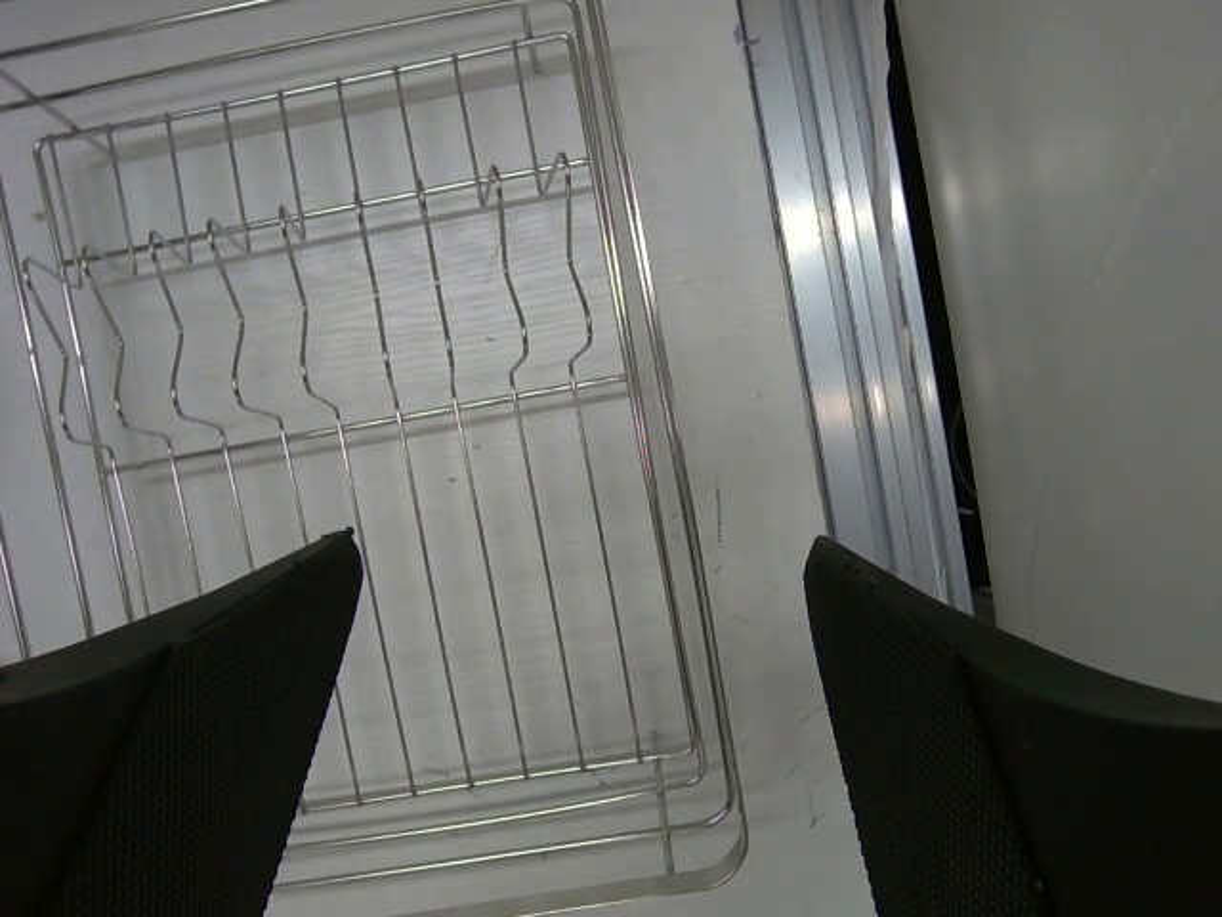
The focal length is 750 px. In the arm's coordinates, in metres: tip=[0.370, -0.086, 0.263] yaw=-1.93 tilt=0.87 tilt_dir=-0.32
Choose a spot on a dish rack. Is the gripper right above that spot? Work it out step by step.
Dish rack: at (329, 268)
Spot straight below the gripper: (619, 490)
Offset right in the image ≈ -0.155 m
Offset up in the image ≈ 0.116 m
Image right, in the arm's axes = (cos(yaw), sin(yaw)) = (cos(-1.93), sin(-1.93)) = (-0.352, -0.936)
Image up, in the arm's axes = (-sin(yaw), cos(yaw)) = (0.936, -0.352)
Move = offset right × image right + offset up × image up = -0.155 × (-0.352, -0.936) + 0.116 × (0.936, -0.352) = (0.163, 0.104) m
Target = tip + move = (0.370, -0.086) + (0.163, 0.104) = (0.533, 0.018) m
Distance to move = √(0.163² + 0.104²) = 0.193 m
Lined up (within 0.02 m)? 0.193 ≥ 0.02, so no
